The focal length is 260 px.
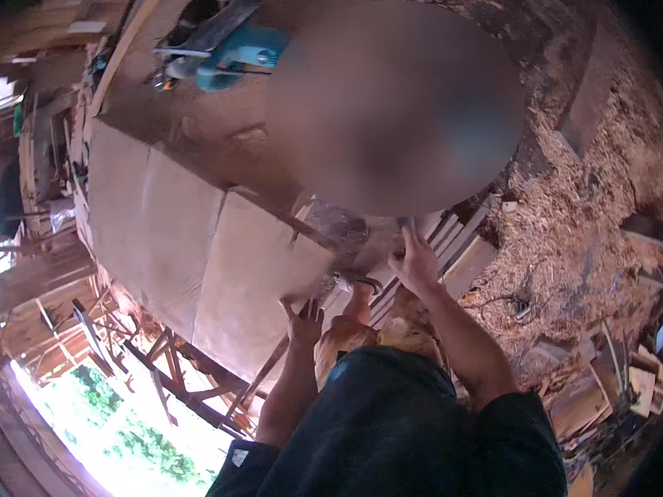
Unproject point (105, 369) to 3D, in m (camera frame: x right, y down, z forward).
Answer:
(-2.990, 1.641, 2.094)

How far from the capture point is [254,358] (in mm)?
786

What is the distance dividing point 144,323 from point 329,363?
134.59 inches

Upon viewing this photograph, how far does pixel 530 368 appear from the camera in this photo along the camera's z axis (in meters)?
1.61

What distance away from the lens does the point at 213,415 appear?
138.9cm

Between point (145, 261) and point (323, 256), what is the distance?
68.0 centimetres

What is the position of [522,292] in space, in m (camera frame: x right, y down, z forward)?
(1.313, 0.291, 1.359)

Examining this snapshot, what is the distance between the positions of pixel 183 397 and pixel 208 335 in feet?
3.68

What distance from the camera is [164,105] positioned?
1.705 ft

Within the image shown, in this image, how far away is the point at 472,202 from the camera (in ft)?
3.85

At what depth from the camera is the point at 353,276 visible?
1331 mm

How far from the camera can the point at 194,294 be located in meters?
0.72

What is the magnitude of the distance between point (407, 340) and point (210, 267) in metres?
0.53

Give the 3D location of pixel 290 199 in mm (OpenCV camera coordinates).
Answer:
(-86, -104, 527)

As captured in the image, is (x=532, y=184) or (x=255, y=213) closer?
(x=255, y=213)

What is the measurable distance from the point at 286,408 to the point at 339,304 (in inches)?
40.65

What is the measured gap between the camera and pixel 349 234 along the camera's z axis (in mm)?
1431

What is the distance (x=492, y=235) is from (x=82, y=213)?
3.48 metres

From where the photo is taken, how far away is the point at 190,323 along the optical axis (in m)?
0.82
